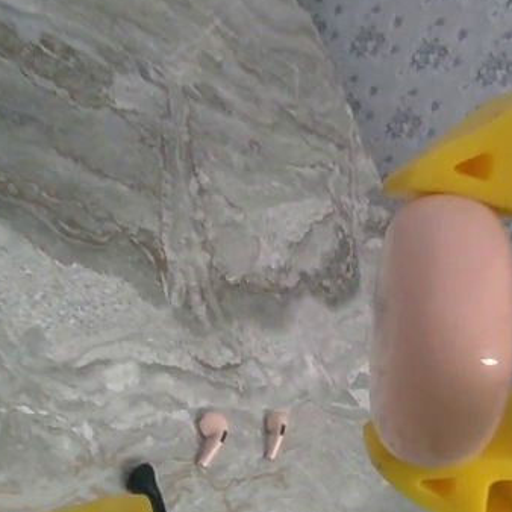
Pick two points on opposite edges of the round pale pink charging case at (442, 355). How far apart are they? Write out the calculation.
Real size ≈ 4.6 cm
Edge pixels: (436, 465), (453, 197)
Apparent size = √((453 - 436)² + (465 - 197)²) = 269 px
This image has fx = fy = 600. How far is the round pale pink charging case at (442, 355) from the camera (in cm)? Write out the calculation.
Depth = focal length · real size / apparent size = 600 · 4.6 / 269 = 10.3 cm
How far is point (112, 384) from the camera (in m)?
0.315
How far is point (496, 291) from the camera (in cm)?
9.7
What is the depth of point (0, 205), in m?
0.297
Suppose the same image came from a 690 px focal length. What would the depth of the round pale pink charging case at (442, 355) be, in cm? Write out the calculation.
Depth = focal length · real size / apparent size = 690 · 4.6 / 269 = 11.8 cm
